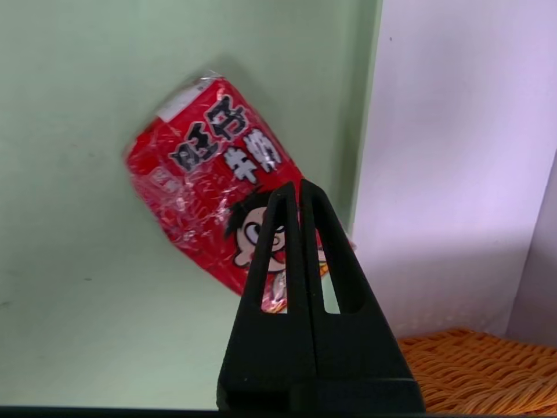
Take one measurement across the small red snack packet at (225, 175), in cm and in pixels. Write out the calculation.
Actual span ≈ 5.6 cm
Opposite edges: (166, 235), (271, 130)
Span in pixels = √((271 − 166)² + (235 − 130)²) = 148 px
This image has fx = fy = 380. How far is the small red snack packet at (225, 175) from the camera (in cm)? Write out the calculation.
Distance from the camera = focal length × actual span ÷ span in pixels = 380 × 5.6 ÷ 148 = 14.4 cm
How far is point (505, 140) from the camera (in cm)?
22.7
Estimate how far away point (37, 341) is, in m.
0.156
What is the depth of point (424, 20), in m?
0.184
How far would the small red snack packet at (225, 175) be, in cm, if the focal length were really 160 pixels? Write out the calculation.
Distance from the camera = focal length × actual span ÷ span in pixels = 160 × 5.6 ÷ 148 = 6.1 cm
